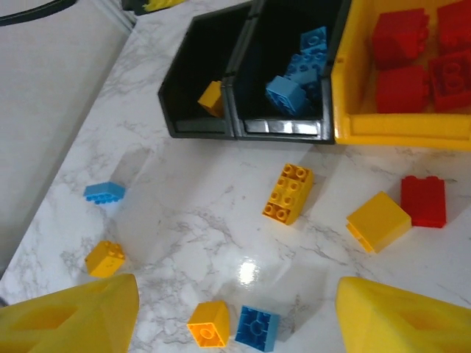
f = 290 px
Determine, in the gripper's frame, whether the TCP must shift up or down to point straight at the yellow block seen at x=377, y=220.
To aim directly at the yellow block seen at x=377, y=220, the end effector must shift, in its own frame, down.
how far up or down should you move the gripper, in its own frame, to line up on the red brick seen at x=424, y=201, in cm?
The up/down move of the end effector in its own frame that lines it up with the red brick seen at x=424, y=201 is 4.4 cm down.
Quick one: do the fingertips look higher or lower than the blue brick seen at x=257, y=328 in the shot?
The fingertips are higher in the shot.
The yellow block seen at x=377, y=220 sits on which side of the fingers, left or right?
Easy: right.
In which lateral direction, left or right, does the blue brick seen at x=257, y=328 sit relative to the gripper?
I'm going with right.
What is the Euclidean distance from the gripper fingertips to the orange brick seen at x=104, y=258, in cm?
Something like 35.1 cm.
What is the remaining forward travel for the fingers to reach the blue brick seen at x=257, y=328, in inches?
Around 4.6 in forward.
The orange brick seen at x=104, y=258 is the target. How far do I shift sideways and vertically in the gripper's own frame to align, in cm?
To center the orange brick seen at x=104, y=258 on the tool axis, the gripper moves 17.9 cm left and 18.7 cm down.
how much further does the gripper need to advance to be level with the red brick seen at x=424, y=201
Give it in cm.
Estimated 14.0 cm.
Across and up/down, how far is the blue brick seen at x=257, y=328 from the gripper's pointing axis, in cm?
The in-plane displacement from the gripper axis to the blue brick seen at x=257, y=328 amounts to 1.9 cm right and 16.8 cm down.
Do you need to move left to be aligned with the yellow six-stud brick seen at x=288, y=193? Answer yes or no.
No.
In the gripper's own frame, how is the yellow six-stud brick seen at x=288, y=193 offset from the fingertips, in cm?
Move the gripper 5.3 cm right, 6.8 cm down and 20.0 cm forward.
